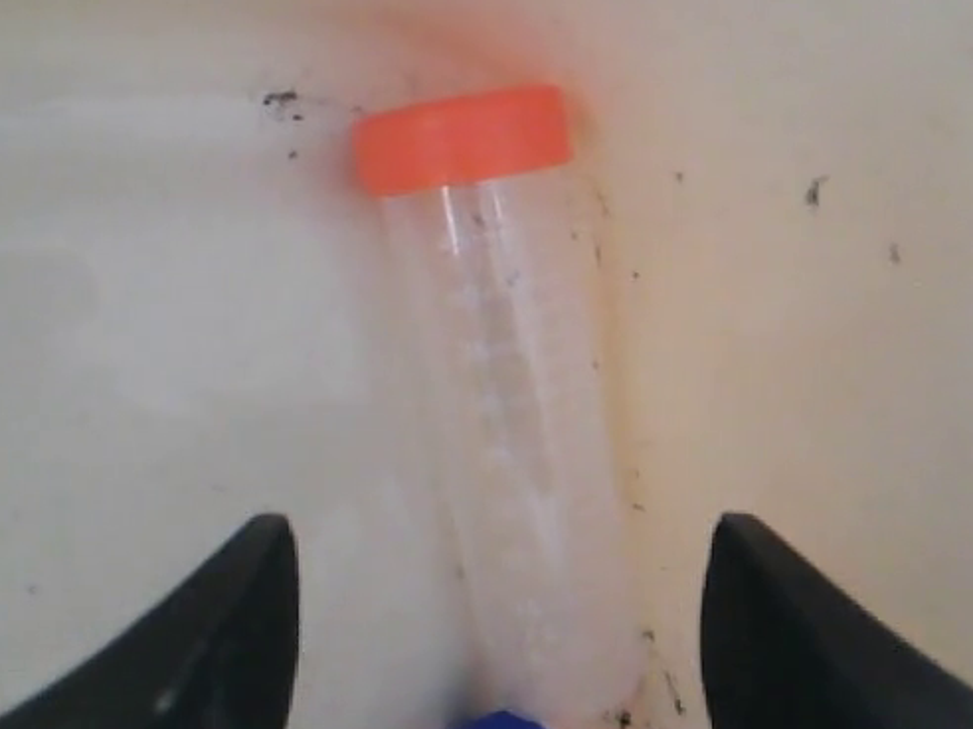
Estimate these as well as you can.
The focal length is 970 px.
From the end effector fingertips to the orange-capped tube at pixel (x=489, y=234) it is 60 millimetres.
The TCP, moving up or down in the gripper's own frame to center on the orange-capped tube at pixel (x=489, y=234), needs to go 31 millimetres up.
